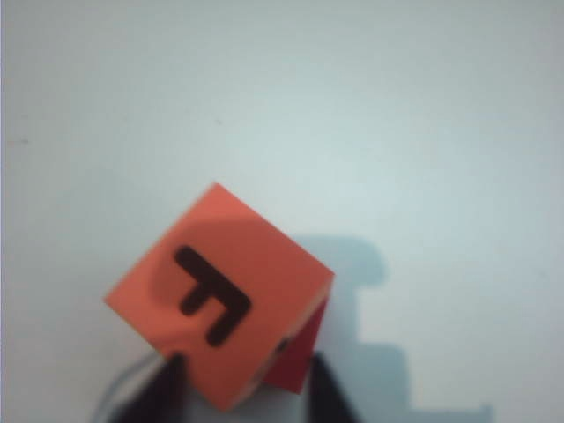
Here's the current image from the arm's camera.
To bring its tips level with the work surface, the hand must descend 0.118 metres.
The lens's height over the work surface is 0.220 metres.
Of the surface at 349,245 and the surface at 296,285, the surface at 349,245 is lower.
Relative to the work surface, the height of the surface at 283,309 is 0.101 metres.
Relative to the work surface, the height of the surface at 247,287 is 0.101 metres.
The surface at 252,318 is 0.101 metres above the work surface.
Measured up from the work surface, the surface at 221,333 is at 0.101 metres.
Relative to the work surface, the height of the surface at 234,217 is 0.101 metres.
